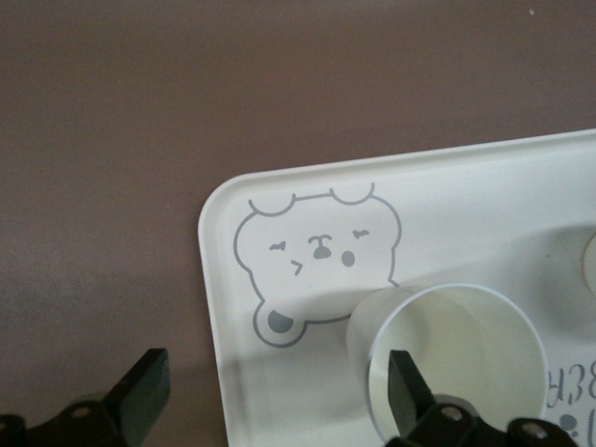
[request] Camera distance of point 29,30?
[reply] 22.7 cm
[request] Depth order question: does point 393,384 come after point 347,280 going away from the camera? Answer yes or no.
[reply] no
[request] Looking at this photo, is point 275,125 or point 394,428 farther from where the picture was taken?
[reply] point 275,125
